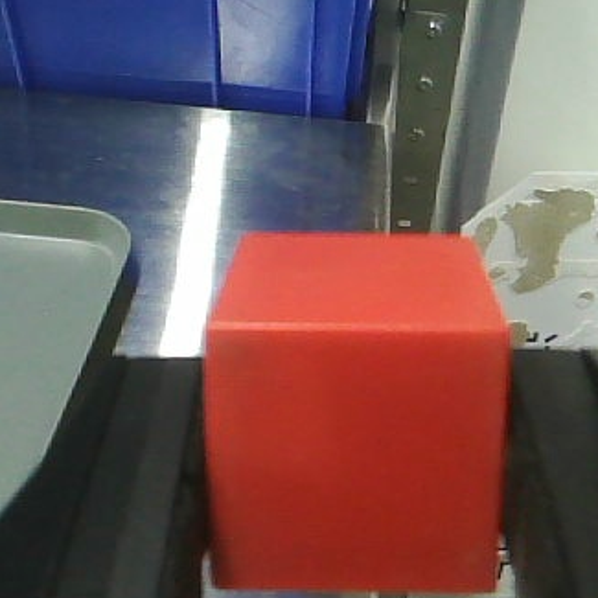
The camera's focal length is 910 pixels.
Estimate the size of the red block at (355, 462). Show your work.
Real span ≈ 4.4 cm
Edge pixels: (354, 590), (358, 237)
Span in the image = sqrt((358 - 354)^2 + (590 - 237)^2) = 353 px
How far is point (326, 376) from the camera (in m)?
0.10
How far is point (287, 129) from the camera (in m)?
0.60
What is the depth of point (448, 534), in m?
0.10
